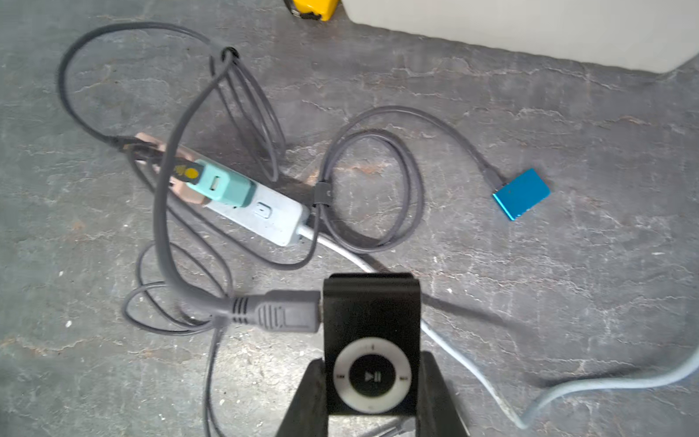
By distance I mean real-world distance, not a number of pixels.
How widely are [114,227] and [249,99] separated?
0.22 metres

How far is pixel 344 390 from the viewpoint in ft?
0.28

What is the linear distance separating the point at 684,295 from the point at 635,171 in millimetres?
102

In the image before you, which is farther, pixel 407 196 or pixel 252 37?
pixel 252 37

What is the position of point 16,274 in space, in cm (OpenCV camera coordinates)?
(-43.2, 6.9, 41.0)

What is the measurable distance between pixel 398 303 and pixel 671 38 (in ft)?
0.97

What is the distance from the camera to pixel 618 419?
0.772 ft

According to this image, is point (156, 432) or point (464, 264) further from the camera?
point (156, 432)

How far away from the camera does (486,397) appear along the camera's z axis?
261mm

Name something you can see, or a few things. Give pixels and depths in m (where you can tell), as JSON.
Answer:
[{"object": "grey cable plug", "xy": [288, 314]}, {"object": "desk", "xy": [588, 288], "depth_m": 0.249}]

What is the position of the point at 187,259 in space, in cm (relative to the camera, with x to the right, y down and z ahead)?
(-18.3, 4.4, 34.9)

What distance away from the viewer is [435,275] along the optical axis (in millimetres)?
281

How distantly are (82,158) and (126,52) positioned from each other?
14.1 centimetres

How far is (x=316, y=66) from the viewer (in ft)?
1.09

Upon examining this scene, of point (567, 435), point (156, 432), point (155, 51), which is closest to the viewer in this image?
point (567, 435)

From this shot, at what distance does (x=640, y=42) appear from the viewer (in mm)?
217

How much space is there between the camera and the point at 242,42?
14.15 inches

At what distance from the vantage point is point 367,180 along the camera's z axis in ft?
1.00
